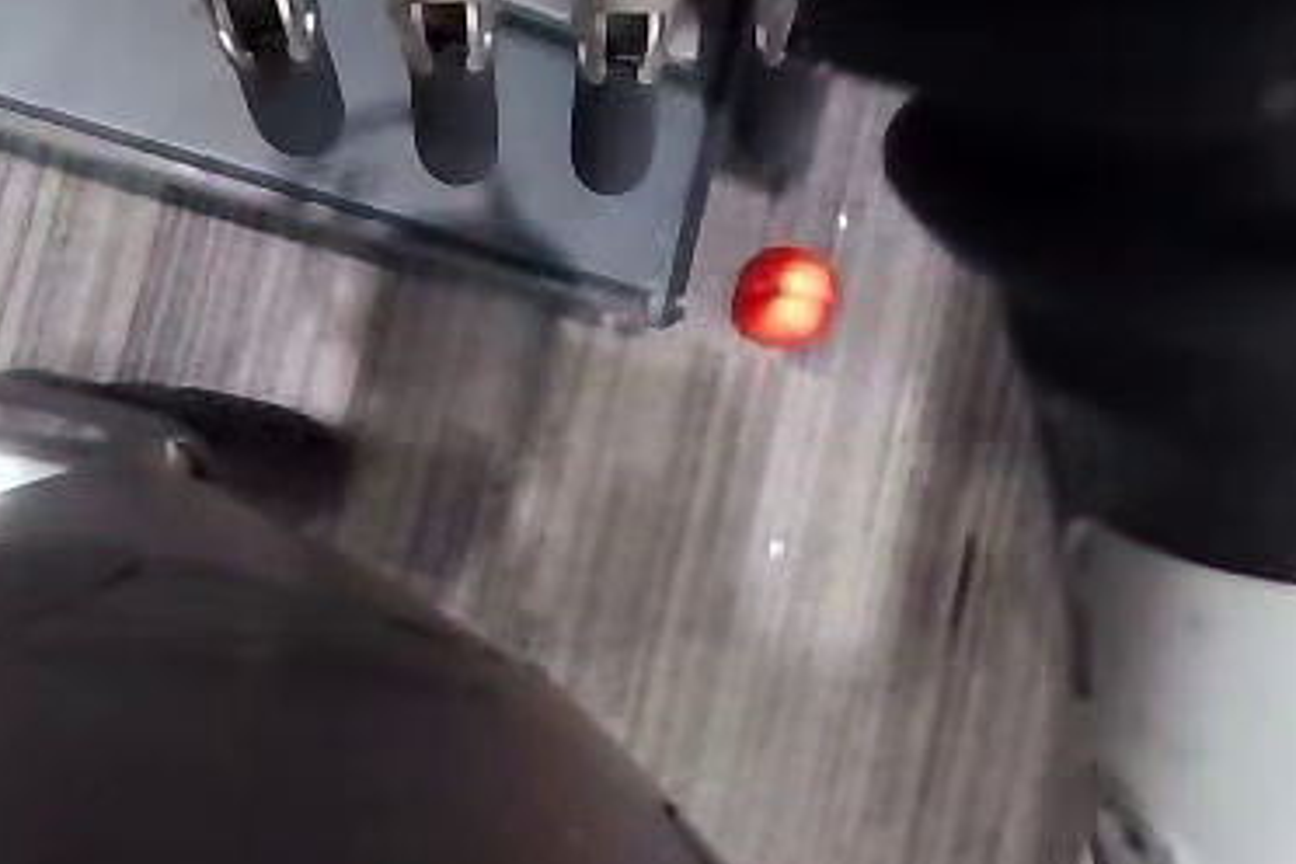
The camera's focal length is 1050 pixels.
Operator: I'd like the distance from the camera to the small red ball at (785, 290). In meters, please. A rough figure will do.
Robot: 0.54 m.
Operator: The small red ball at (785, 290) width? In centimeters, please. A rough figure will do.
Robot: My estimate is 5 cm.
